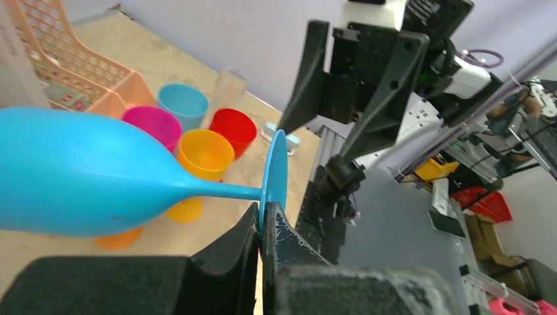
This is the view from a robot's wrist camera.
[request] distance camera the point at column 405, row 60
Use cm. Number only.
[reply] 23.4
[request] how far away is the point at column 489, row 287 from the point at column 534, row 292
Use cm. Number only.
[reply] 154.9
[request] Okay, the point at column 534, row 292 versus the point at column 489, row 287: which one's closer to the camera?
[reply] point at column 489, row 287
[request] Tell me the distance from the camera to the point at column 287, row 244. Use cm. Number only.
[reply] 8.9
[request] Tell me whether the point at column 293, row 31 is closer to the camera than the point at column 269, row 172. Yes or no?
[reply] no
